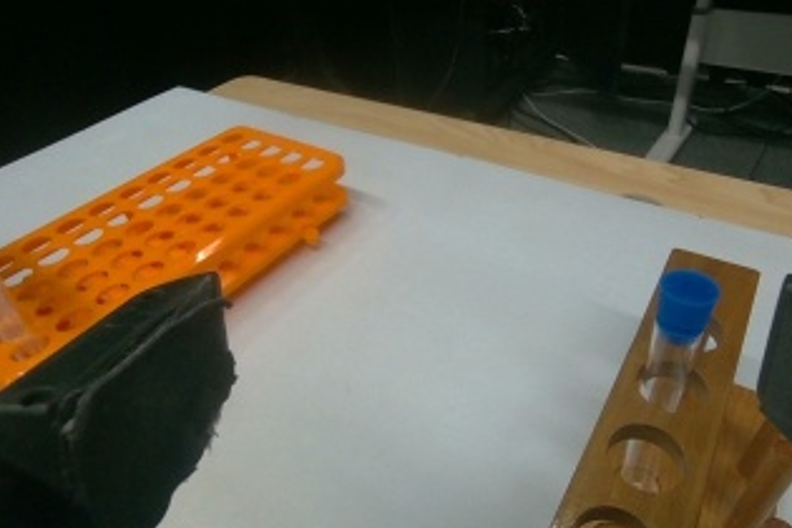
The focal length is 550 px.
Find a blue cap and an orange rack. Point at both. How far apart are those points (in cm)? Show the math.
Blue cap: pixel (687, 285), depth ~ 16.1 cm
Orange rack: pixel (212, 214), depth ~ 35.0 cm
Gap in the image plane ~ 22.1 cm
Depth gap = 35.0 - 16.1 = 18.9 cm
Straight-line distance = sqrt(gap in the image plane**2 + depth gap**2) = sqrt(22.1**2 + 18.9**2) = 29.1 cm
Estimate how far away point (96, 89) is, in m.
1.122
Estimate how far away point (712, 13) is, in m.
1.451
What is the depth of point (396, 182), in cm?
45.5
